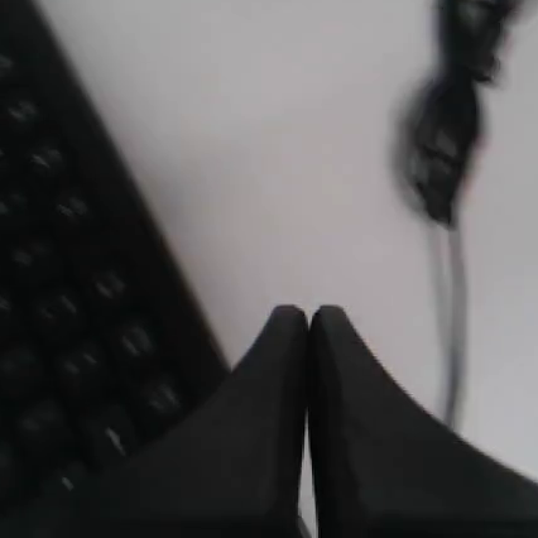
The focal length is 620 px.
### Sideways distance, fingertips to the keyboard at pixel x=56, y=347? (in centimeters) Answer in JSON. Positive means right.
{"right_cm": -7.9}

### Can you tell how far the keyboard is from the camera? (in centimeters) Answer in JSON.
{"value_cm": 20.1}

